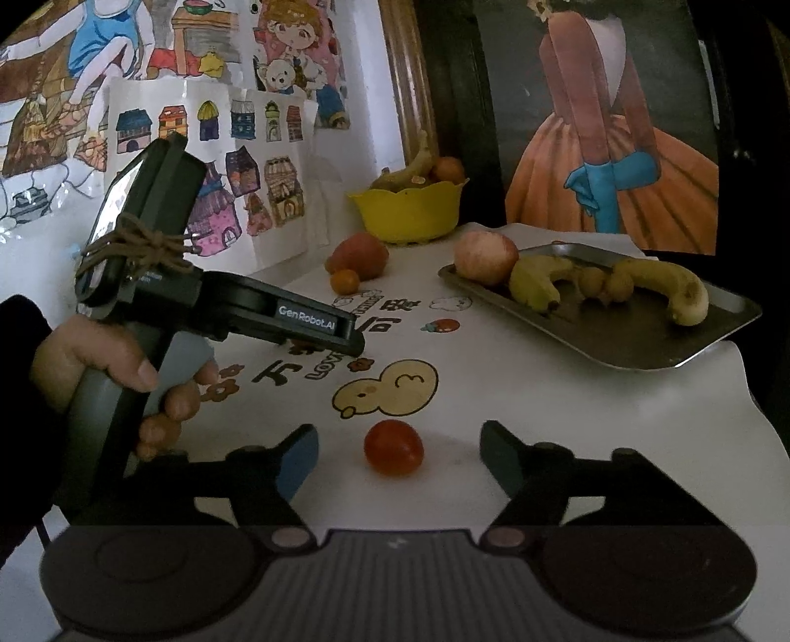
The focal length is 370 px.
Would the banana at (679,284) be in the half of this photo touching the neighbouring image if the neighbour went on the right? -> yes
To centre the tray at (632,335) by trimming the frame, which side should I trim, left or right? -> left
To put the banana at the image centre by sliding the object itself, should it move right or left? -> left
